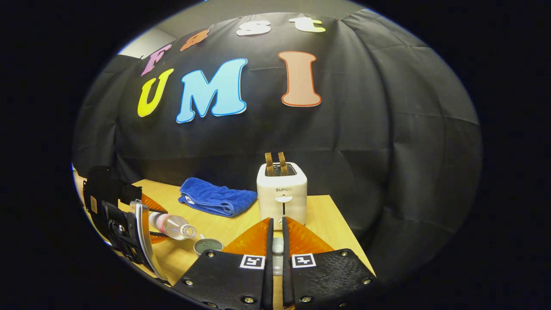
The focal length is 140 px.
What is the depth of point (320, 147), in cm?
51.4
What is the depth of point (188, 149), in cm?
52.9
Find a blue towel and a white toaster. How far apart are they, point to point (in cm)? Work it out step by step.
Blue towel: at (218, 200), depth ≈ 44.4 cm
White toaster: at (280, 188), depth ≈ 29.5 cm
Offset in the image plane ≈ 23.7 cm
Depth offset = 44.4 - 29.5 = 14.9 cm
Straight-line distance = √(offset in the image plane² + depth offset²) = √(23.7² + 14.9²) = 28.0 cm
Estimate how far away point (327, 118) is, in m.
0.490
